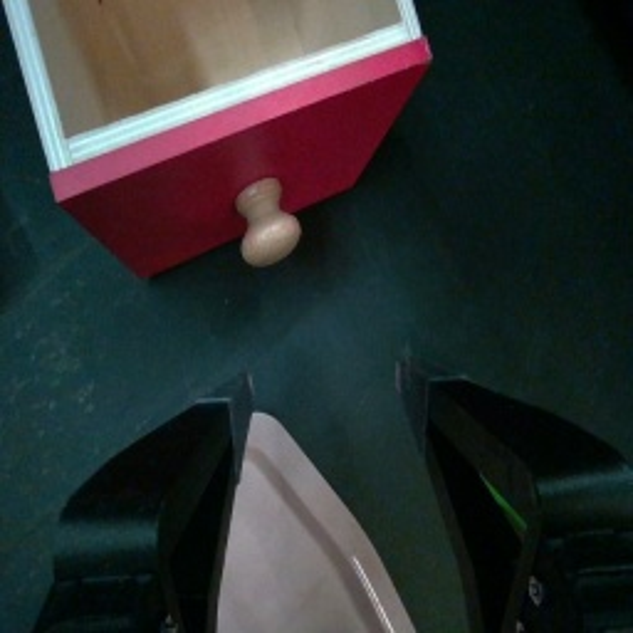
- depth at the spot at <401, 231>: 23.9 cm.
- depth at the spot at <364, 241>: 23.5 cm.
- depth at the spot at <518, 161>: 25.7 cm.
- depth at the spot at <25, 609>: 18.5 cm.
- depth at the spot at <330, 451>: 21.9 cm.
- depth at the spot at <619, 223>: 26.6 cm.
